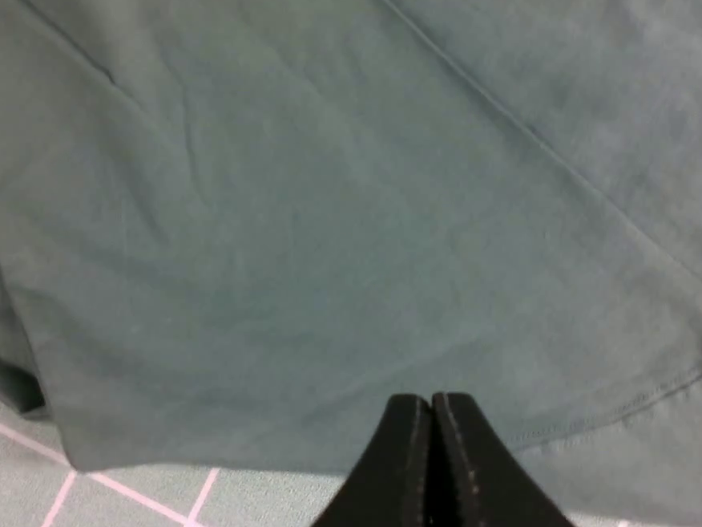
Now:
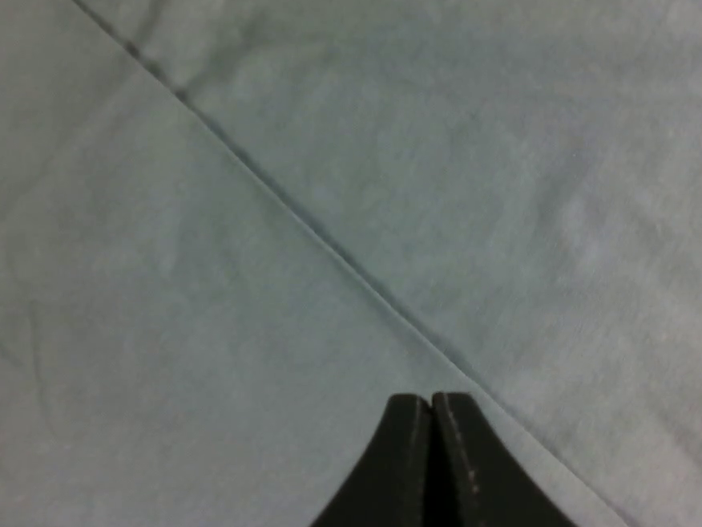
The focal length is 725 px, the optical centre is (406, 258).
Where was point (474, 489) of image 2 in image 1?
on the gripper
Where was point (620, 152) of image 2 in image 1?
out of view
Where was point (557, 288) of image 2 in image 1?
[625, 57]
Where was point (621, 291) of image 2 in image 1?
[681, 59]
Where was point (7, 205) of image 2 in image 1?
[165, 2]
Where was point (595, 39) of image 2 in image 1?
out of view
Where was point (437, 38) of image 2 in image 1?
out of view
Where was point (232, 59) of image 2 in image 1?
out of view
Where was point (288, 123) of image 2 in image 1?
out of view
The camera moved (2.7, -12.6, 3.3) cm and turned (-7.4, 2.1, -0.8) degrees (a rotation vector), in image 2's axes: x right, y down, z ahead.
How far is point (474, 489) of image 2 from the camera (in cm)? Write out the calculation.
Match in image 1: it moves with the camera, so can't triangulate
Estimated depth: about 8.5 cm
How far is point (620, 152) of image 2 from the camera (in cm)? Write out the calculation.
Match in image 1: out of view, so can't triangulate
Estimated depth: about 24.7 cm
